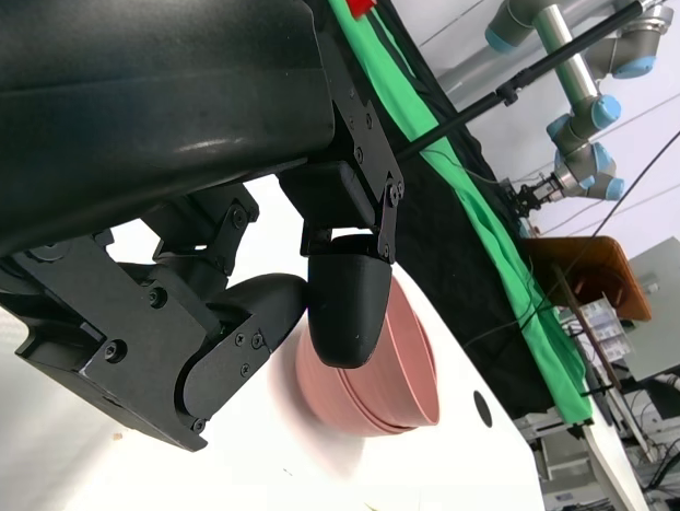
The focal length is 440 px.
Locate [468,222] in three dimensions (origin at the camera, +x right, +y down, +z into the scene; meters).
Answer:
(0.264, -0.067, 0.889)

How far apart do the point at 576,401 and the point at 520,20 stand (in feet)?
3.526

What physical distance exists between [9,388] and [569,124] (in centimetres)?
132.9

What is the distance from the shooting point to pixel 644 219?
6.678 ft

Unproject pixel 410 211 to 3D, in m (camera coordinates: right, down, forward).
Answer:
(0.146, -0.090, 0.897)

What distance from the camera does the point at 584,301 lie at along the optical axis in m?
1.126

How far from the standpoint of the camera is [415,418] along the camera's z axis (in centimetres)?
28.0

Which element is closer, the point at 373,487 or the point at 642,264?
the point at 373,487

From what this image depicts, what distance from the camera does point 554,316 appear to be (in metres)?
1.208

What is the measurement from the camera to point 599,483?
3.919ft

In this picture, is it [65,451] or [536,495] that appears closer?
[65,451]

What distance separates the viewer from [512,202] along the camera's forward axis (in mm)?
1424

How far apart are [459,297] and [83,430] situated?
0.842m

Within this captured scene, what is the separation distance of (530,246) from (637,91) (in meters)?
1.146

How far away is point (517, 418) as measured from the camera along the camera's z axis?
3.584 ft

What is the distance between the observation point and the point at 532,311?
0.961 metres

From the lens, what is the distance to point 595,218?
1.875 m

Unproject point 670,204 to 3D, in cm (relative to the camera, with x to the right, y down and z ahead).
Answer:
(153.4, -23.9, 198.3)

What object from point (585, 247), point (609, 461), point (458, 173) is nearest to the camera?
point (458, 173)

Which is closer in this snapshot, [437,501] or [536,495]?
[437,501]

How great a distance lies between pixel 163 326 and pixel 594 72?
6.047ft

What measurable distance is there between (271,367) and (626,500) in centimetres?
131.7

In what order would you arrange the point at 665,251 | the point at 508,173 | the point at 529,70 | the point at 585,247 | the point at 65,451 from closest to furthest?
the point at 65,451, the point at 529,70, the point at 585,247, the point at 665,251, the point at 508,173
